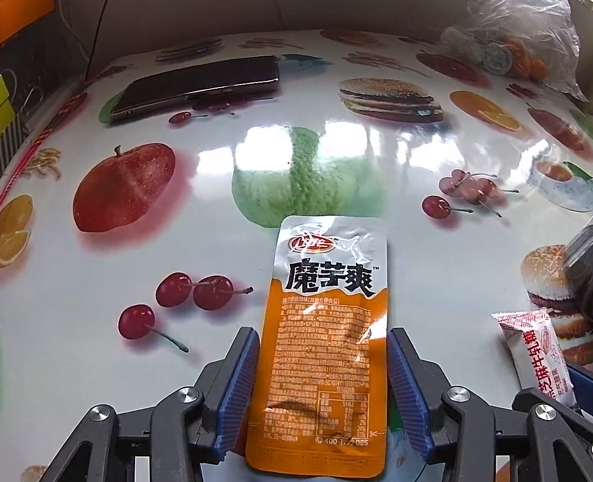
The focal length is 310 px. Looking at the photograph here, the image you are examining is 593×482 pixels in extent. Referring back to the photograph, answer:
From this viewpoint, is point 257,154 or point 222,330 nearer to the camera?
point 222,330

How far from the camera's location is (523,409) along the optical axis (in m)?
0.088

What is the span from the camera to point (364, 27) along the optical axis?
0.388 m

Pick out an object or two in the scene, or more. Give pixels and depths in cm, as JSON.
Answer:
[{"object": "orange snack pouch", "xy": [329, 347], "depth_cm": 12.0}, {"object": "dark phone", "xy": [201, 84], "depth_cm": 24.5}, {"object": "desk", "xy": [371, 161], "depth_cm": 19.0}]

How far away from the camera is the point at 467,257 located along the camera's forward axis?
0.486 feet

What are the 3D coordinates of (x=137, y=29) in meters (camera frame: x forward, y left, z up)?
(0.336, 0.244, 0.320)

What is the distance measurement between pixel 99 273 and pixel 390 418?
16.2cm

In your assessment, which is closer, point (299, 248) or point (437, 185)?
point (299, 248)

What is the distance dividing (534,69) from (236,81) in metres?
0.430

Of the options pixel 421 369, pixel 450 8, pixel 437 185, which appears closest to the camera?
pixel 421 369

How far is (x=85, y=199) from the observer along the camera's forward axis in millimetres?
179

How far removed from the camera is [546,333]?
0.102m

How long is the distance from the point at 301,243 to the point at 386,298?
0.049m

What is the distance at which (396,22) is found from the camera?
38.0 centimetres

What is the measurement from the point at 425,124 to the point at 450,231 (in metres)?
0.110

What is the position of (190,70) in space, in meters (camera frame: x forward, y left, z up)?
(0.270, 0.112, 0.177)

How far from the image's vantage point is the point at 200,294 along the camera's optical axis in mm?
139

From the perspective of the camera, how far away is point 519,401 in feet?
0.299
